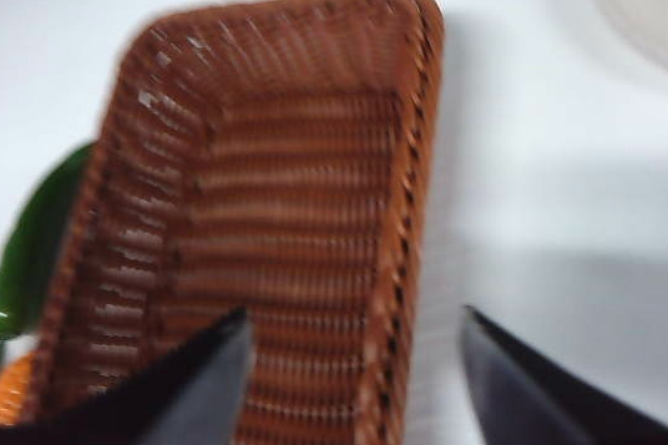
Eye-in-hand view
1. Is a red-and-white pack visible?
no
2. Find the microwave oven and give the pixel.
I can't tell, because I don't see any microwave oven.
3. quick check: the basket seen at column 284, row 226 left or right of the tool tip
left
